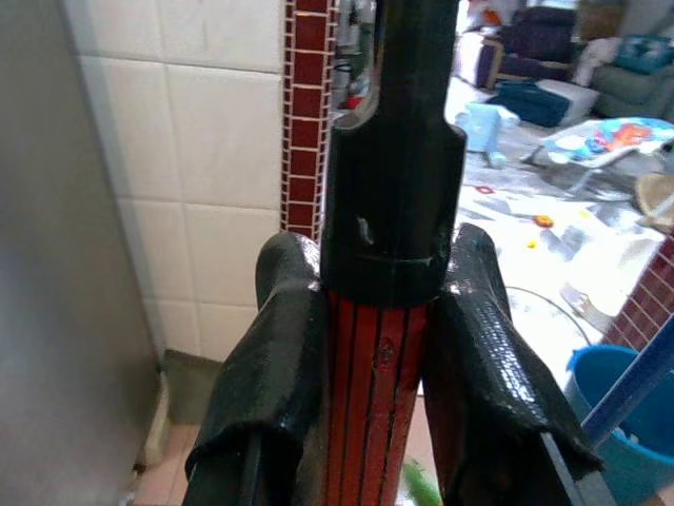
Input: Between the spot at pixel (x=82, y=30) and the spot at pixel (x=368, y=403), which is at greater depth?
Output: the spot at pixel (x=82, y=30)
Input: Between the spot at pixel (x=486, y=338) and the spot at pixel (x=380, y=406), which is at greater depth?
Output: the spot at pixel (x=380, y=406)
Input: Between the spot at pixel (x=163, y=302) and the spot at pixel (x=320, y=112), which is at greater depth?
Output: the spot at pixel (x=163, y=302)
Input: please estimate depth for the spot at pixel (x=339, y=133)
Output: about 65 millimeters
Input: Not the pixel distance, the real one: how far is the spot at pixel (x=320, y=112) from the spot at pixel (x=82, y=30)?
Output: about 363 millimeters
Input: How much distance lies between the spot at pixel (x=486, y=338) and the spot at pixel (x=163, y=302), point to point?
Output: about 937 millimeters
